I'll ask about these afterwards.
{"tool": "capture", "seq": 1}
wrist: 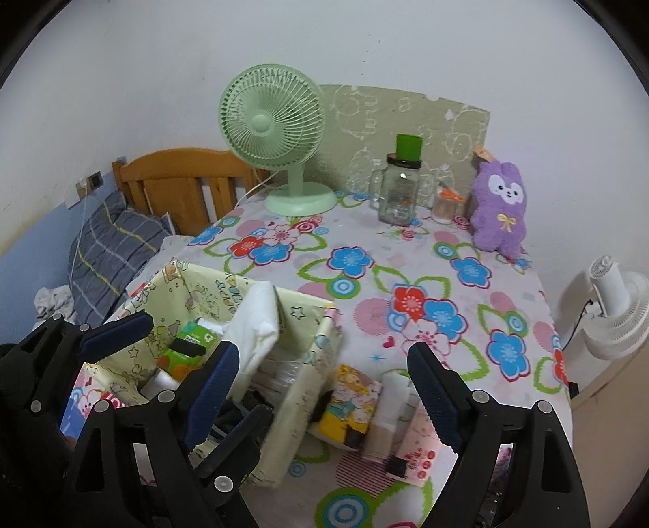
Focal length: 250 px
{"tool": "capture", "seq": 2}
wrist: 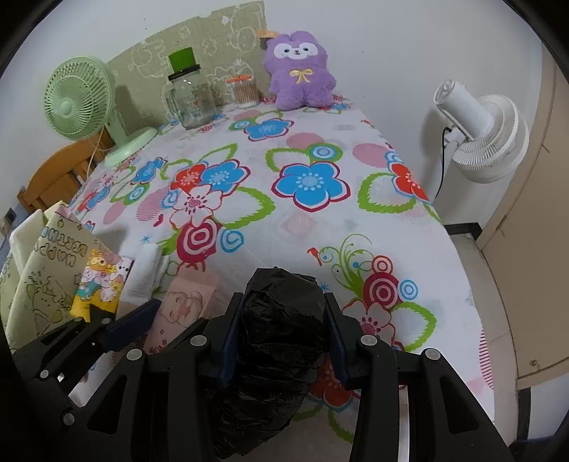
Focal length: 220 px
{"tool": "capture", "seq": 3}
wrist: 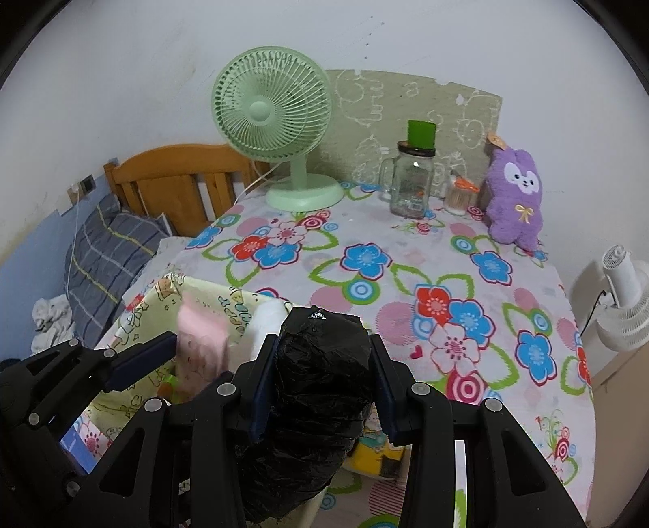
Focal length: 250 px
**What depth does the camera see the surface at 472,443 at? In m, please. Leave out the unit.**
0.060

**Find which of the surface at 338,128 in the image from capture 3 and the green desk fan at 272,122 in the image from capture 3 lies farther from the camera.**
surface at 338,128 in the image from capture 3

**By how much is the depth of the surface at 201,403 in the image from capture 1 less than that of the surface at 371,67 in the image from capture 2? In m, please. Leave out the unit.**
0.321

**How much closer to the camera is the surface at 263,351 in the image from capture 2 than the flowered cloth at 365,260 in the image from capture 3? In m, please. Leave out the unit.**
0.279

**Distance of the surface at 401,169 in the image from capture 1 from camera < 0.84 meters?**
Yep.

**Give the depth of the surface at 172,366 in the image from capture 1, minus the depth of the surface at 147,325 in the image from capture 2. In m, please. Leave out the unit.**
0.093

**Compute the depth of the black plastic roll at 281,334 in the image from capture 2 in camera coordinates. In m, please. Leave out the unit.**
0.089

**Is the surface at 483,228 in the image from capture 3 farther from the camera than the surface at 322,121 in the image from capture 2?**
Yep.

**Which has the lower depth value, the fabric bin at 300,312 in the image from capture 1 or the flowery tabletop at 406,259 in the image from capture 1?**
fabric bin

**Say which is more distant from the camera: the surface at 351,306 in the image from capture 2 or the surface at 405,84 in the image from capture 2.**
surface at 405,84 in the image from capture 2

